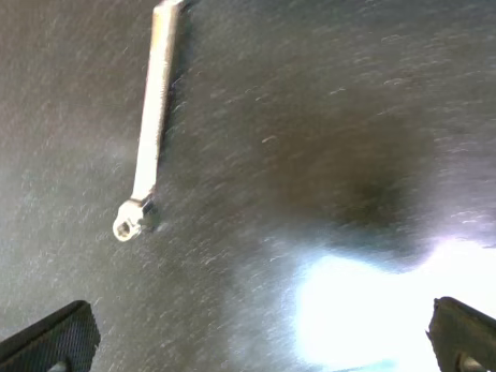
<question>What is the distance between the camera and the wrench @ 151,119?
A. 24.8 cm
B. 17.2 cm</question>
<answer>A</answer>
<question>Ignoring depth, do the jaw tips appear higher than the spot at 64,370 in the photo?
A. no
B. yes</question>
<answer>B</answer>
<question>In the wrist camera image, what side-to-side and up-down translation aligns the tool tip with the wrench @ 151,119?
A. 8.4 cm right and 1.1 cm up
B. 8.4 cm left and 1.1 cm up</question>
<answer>B</answer>
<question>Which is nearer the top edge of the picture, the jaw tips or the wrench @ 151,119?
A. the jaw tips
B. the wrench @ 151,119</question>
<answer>B</answer>
